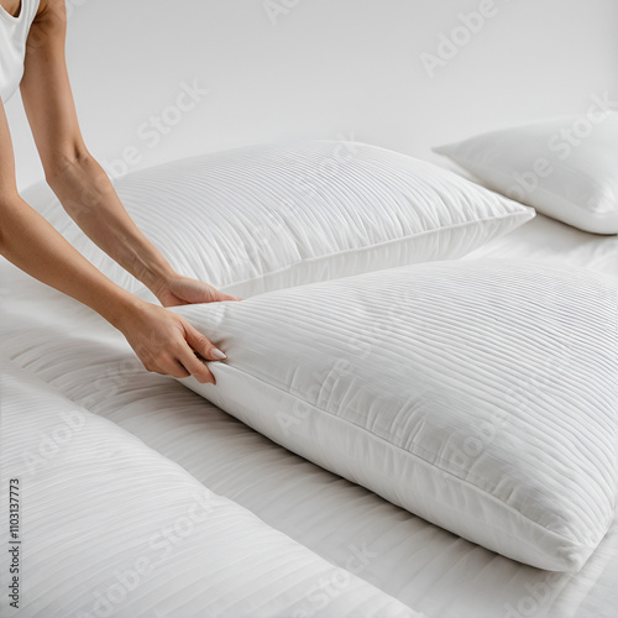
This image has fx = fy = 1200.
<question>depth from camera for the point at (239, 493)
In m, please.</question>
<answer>1.140</answer>
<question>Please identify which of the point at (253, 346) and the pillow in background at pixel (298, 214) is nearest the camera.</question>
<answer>point at (253, 346)</answer>
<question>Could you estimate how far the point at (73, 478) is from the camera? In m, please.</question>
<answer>1.075</answer>
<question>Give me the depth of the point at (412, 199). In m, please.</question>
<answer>1.569</answer>
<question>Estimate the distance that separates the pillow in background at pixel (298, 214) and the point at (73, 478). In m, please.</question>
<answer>0.535</answer>
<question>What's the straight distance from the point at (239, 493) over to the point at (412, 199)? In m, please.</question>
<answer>0.570</answer>
